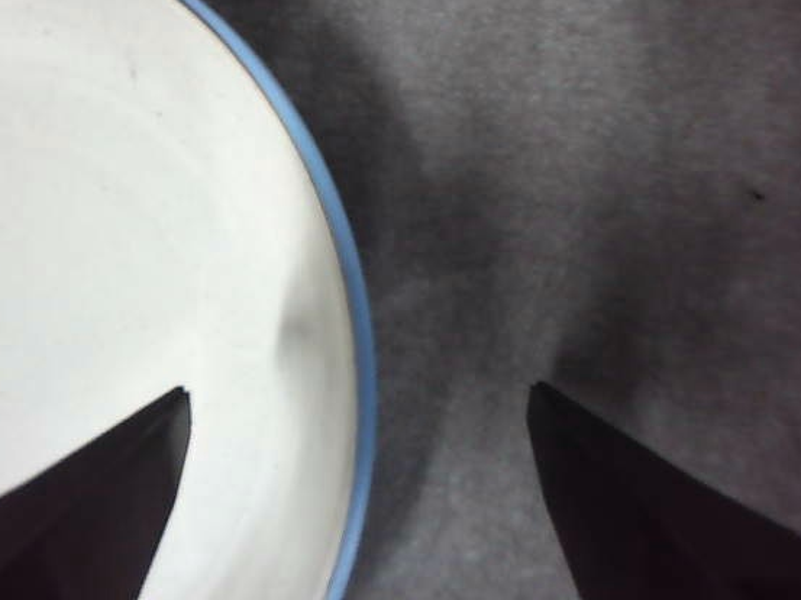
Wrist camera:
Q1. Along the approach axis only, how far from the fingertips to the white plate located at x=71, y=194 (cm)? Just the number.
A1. 5.0

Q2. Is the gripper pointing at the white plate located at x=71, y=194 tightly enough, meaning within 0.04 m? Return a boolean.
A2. False

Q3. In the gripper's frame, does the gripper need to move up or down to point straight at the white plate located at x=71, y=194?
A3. up

